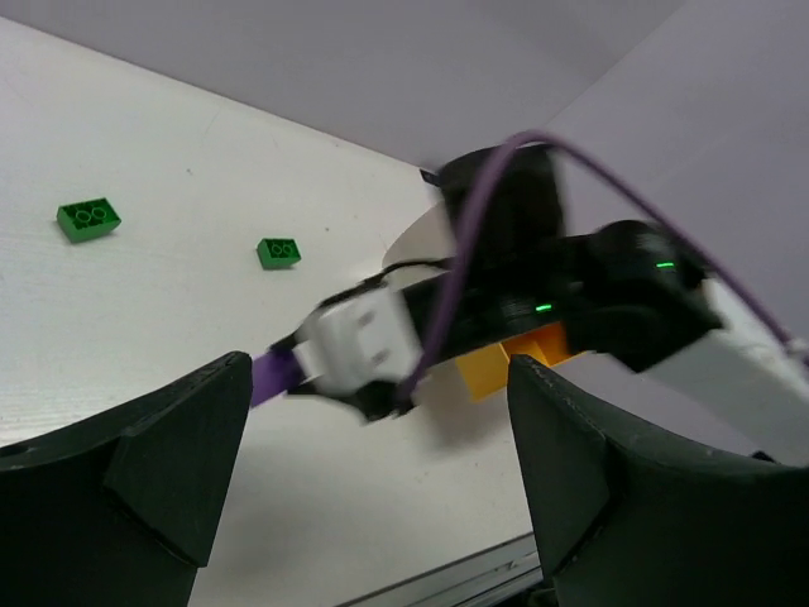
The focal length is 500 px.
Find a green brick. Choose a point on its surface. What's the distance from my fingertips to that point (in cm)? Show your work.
Where the fingertips would meet: pixel (377, 364), depth ≈ 14.9 cm
Green brick: pixel (89, 220), depth ≈ 50.0 cm
Ahead = object depth - fingertip depth = 50.0 - 14.9 = 35.1 cm
Right of the fingertips ≈ -30.6 cm
Down from the fingertips ≈ -10.6 cm
Distance = sqrt(ahead^2 + right^2 + down^2) = sqrt(35.1^2 + (-30.6)^2 + (-10.6)^2) = 47.8 cm
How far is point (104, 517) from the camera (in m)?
0.08
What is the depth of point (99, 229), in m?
0.51
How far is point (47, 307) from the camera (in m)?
0.46
